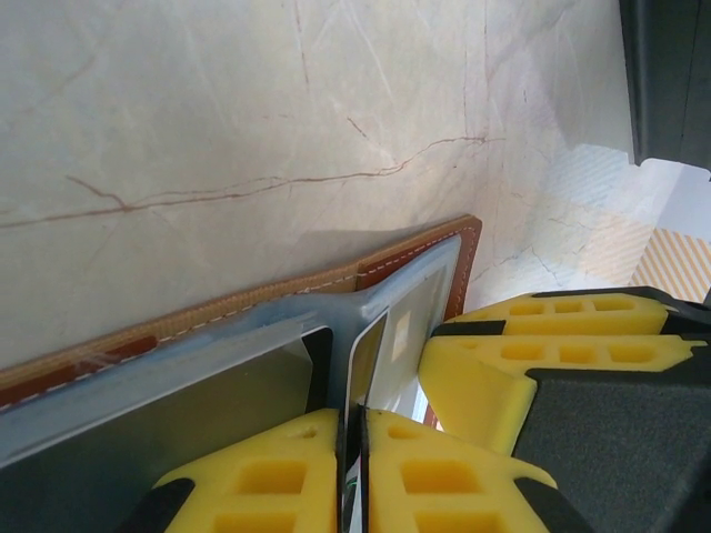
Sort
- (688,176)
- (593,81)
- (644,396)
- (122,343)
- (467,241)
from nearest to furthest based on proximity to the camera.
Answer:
(122,343) < (644,396) < (467,241) < (593,81) < (688,176)

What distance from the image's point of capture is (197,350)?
69 mm

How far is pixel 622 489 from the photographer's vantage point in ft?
0.300

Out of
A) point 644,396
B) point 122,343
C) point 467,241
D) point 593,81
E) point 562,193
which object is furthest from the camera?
point 562,193

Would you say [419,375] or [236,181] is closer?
[236,181]

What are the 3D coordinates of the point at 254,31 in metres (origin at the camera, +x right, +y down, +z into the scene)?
(-0.013, -0.033, 0.061)

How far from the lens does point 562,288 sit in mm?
264

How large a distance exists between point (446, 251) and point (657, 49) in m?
0.141

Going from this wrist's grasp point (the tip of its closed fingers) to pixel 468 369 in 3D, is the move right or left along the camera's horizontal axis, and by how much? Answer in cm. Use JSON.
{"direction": "right", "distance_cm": 2.9}

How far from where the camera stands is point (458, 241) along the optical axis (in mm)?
127

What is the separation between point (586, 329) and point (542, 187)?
0.069 metres

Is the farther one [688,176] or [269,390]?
[688,176]

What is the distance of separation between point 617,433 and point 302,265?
0.240ft

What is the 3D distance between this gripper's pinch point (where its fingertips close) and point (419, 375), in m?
0.042

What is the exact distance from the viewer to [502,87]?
0.117 metres

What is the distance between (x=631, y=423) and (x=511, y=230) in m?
0.089

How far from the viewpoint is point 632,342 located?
10.2 centimetres

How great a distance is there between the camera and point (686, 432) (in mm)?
83

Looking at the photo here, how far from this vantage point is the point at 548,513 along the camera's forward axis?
5.4 centimetres

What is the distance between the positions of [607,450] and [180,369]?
0.087 meters

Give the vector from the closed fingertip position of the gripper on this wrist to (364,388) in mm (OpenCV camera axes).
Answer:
(3, -9, 2)

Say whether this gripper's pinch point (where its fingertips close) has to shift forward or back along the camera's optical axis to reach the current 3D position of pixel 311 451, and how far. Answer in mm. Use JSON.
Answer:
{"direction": "back", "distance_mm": 23}

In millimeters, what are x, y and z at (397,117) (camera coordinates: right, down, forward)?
(10, -31, 90)

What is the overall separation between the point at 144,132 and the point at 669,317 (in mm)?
128

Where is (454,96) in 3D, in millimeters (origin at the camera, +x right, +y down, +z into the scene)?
(25, -41, 102)

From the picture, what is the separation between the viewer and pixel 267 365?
75mm

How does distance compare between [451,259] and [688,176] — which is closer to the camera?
[451,259]
